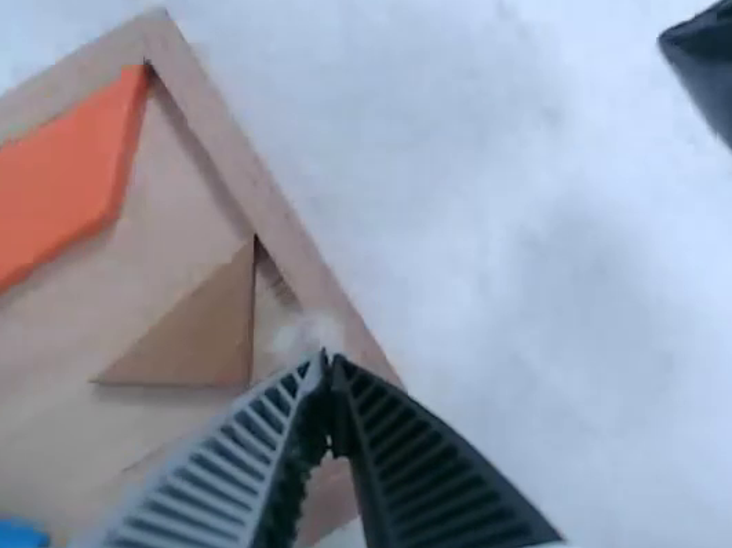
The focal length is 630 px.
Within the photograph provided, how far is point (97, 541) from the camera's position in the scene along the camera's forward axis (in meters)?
0.084

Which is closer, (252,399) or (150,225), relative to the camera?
(252,399)

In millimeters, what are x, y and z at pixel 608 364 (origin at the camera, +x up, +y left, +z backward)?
(-21, -56, -147)

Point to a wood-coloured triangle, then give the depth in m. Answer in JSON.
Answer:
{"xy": [190, 331], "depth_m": 0.138}

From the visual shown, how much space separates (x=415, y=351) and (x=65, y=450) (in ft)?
0.264

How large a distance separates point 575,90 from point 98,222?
109 millimetres

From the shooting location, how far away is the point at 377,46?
0.455 ft

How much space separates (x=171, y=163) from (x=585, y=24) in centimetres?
9.7

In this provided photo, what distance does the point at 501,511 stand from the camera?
0.090m

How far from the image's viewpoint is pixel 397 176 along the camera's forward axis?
0.141m

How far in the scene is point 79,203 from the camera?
0.427 feet

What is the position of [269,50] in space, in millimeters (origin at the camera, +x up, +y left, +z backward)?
(50, 21, -137)

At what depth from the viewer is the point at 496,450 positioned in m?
0.146

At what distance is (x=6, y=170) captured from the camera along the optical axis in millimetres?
128

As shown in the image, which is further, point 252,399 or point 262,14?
point 262,14

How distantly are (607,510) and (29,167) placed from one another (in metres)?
0.149

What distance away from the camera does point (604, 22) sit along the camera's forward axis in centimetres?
14.2
